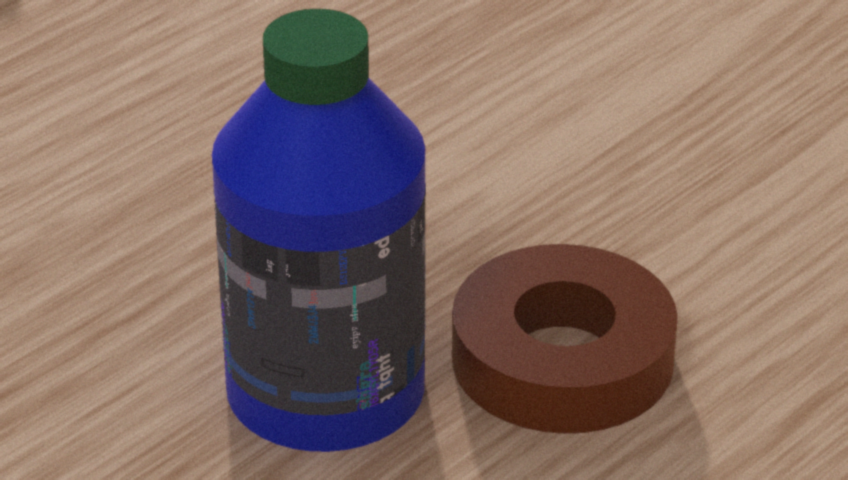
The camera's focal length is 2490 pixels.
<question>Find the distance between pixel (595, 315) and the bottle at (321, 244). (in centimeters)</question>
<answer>12.4</answer>
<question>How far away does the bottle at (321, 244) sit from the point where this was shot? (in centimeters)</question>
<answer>70.8</answer>
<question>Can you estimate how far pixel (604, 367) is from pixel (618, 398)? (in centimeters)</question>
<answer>1.0</answer>
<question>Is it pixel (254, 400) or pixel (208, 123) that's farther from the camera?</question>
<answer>pixel (208, 123)</answer>
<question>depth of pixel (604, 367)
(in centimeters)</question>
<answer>76.0</answer>
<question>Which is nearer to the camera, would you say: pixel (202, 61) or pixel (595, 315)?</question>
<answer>pixel (595, 315)</answer>
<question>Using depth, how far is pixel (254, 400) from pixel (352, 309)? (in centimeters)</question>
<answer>5.1</answer>
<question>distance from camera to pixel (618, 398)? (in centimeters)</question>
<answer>76.0</answer>
